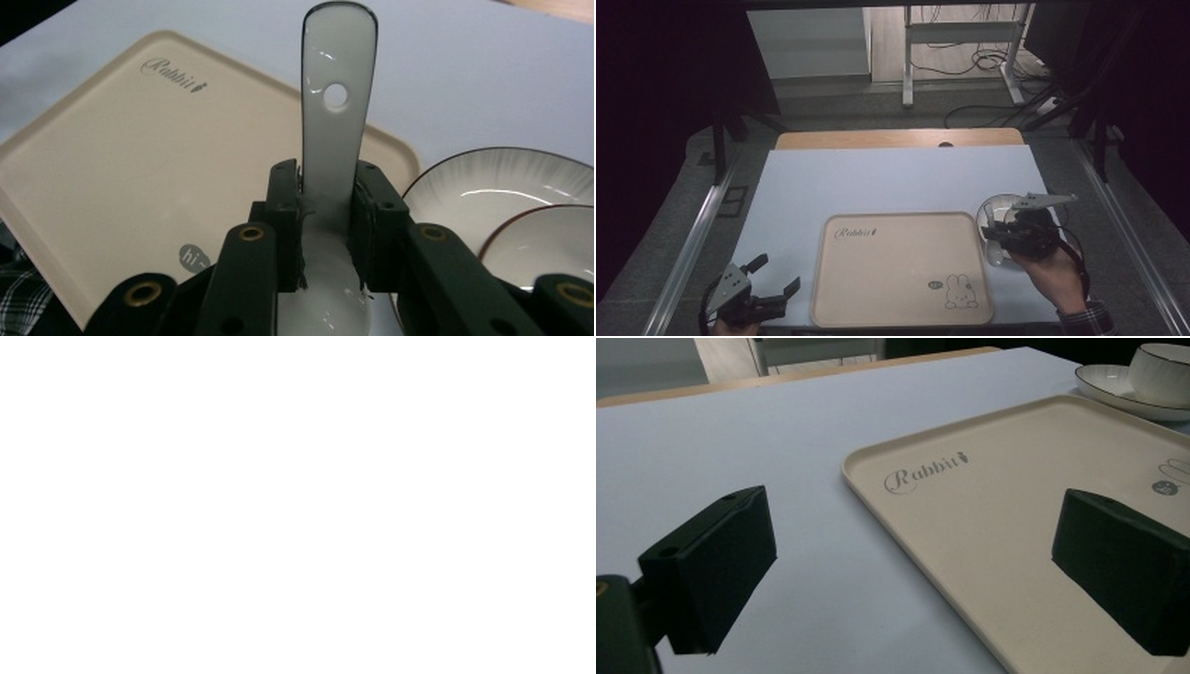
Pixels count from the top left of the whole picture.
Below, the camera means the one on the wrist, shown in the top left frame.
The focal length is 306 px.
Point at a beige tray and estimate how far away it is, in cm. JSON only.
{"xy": [142, 160], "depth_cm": 30.2}
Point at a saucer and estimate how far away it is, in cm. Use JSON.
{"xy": [492, 184], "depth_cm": 23.2}
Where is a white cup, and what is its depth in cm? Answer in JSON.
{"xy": [547, 242], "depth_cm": 16.1}
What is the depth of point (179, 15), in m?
0.421
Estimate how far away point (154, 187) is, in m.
0.285
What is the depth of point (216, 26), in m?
0.397
